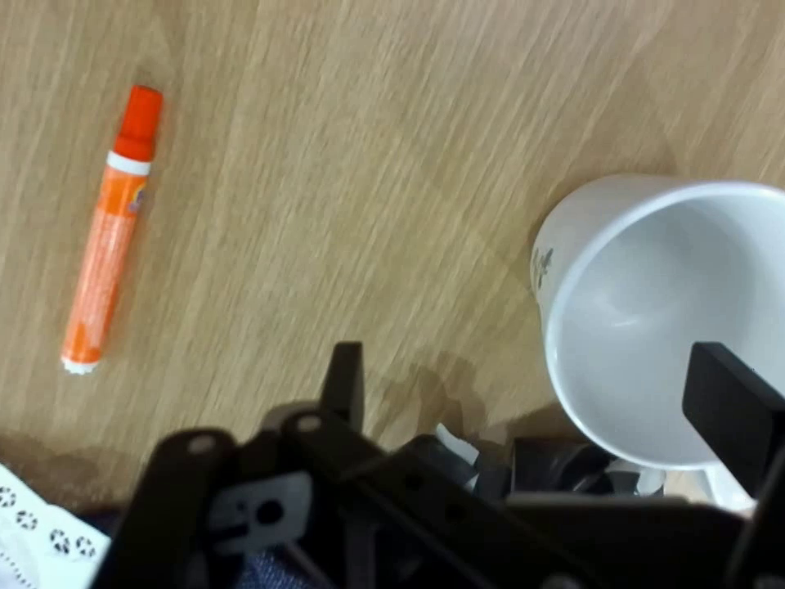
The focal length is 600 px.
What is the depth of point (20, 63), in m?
0.237
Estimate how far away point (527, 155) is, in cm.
24.4
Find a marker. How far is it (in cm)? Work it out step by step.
Pixel: (101, 245)
Opposite edges: (75, 373), (148, 87)
Size in pixels = √((148 - 75)² + (373 - 87)²) = 295 px
Actual size ≈ 12.9 cm
Distance from the camera = focal length · actual size / size in pixels = 600 · 12.9 / 295 = 26.2 cm
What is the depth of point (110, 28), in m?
0.233
